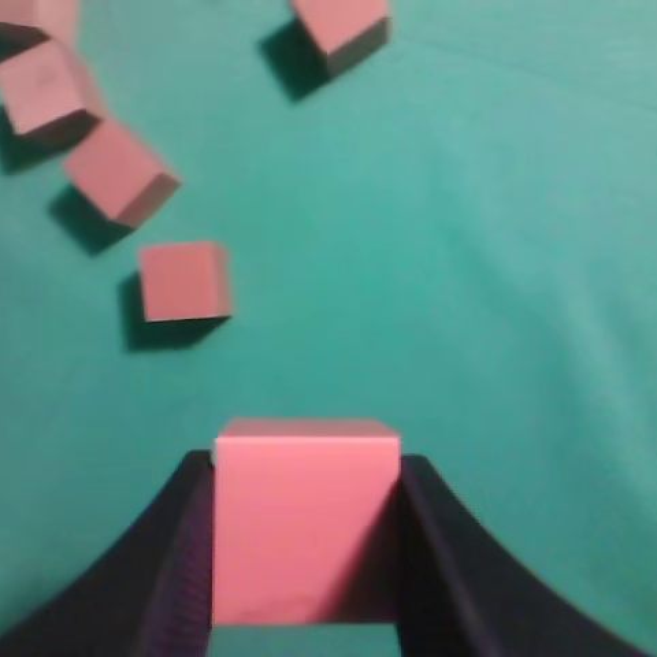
Prompt: Which way does the pink cube near x=303, y=493 have to go in the picture to reach the block near x=185, y=279? Up or down?
Response: up

Prompt: If we moved the block near x=185, y=279 instead of the camera, which way sideways would it need to go to be horizontally centred in the photo?
Response: right

Prompt: The pink cube near x=303, y=493 stays put; to reach it, must the block near x=185, y=279 move farther from the camera or closer to it?
Response: closer

Prompt: Pretend the robot grabs the pink cube near x=303, y=493 and brings it to the block near x=185, y=279. Does the gripper carry it left or right in the frame?
Response: left

